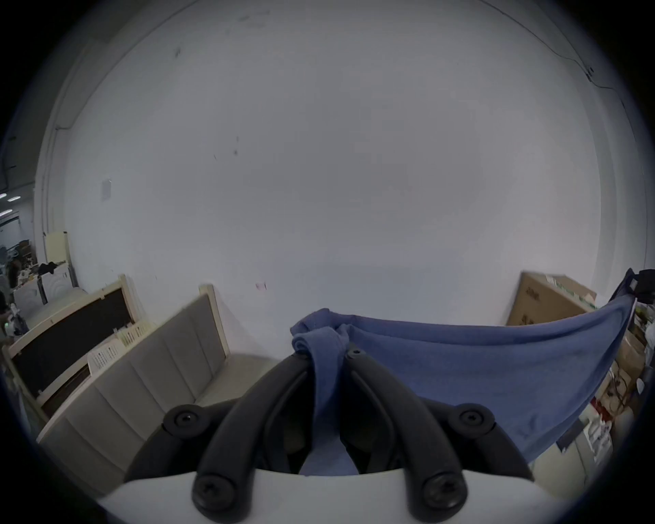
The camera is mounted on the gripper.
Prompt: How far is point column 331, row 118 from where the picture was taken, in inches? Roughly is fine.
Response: Point column 331, row 118 sits about 22 inches away.

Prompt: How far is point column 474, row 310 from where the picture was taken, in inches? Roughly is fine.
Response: Point column 474, row 310 sits about 28 inches away.

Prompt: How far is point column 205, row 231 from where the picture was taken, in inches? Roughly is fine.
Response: Point column 205, row 231 sits about 29 inches away.

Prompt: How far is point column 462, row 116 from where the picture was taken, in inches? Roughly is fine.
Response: Point column 462, row 116 sits about 19 inches away.

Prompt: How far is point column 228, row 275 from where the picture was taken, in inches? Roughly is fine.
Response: Point column 228, row 275 sits about 31 inches away.

